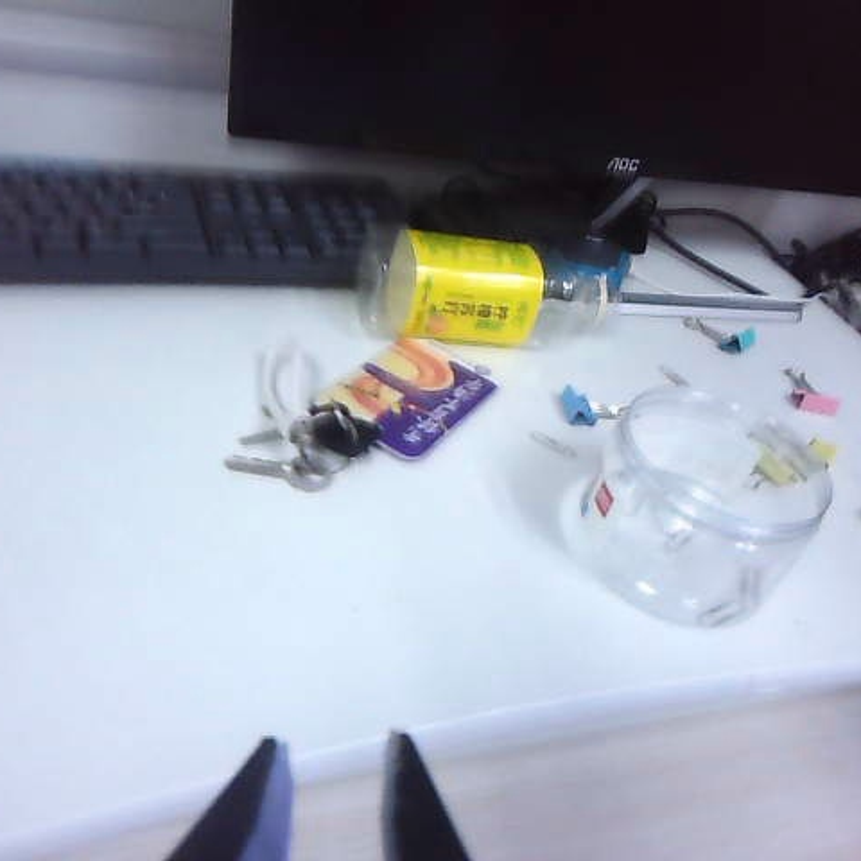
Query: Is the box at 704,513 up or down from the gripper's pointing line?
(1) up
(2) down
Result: 2
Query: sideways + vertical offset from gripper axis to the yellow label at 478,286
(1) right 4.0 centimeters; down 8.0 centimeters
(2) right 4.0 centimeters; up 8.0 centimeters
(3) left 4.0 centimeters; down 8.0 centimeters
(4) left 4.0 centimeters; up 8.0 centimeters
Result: 1
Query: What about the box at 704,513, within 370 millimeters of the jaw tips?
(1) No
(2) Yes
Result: 2
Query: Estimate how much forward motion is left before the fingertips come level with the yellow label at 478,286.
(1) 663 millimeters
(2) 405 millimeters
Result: 2
